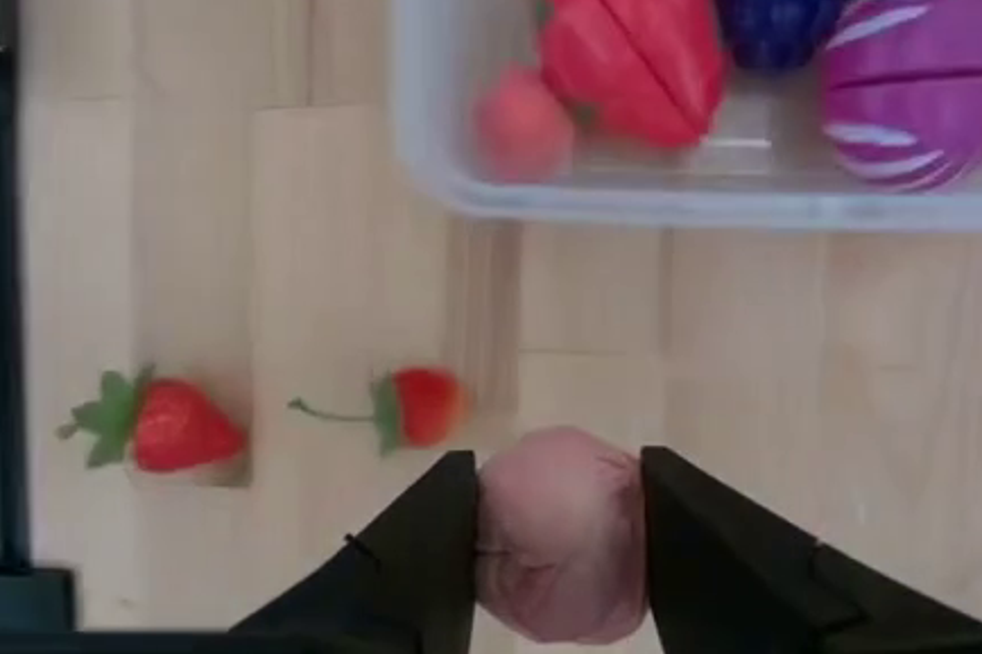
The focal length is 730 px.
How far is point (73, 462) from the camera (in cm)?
27.2
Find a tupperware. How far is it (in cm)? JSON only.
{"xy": [440, 80], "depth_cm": 18.9}
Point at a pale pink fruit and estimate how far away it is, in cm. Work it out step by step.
Position in the image: (562, 566)
Edges: (562, 426), (562, 641)
Apparent size = 641 - 426 = 215 px
Actual size ≈ 2.9 cm
Depth = focal length * actual size / apparent size = 730 * 2.9 / 215 = 9.8 cm
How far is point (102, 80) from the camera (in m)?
0.257
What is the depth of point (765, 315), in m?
0.225
